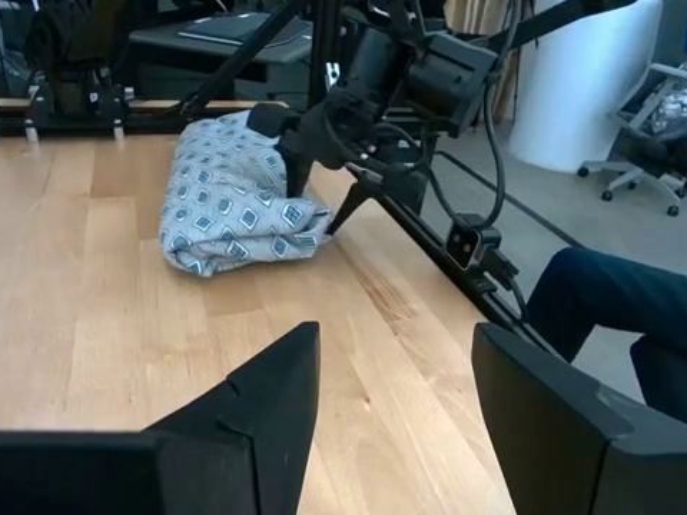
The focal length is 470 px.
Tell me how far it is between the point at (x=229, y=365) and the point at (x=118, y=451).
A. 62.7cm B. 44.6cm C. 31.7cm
C
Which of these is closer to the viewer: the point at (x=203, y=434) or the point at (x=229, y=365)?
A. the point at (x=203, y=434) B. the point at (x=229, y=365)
A
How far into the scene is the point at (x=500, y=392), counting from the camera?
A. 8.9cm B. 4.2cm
A
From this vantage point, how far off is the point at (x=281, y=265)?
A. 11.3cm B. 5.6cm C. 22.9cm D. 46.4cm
D
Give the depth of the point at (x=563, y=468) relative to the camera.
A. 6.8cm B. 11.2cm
A
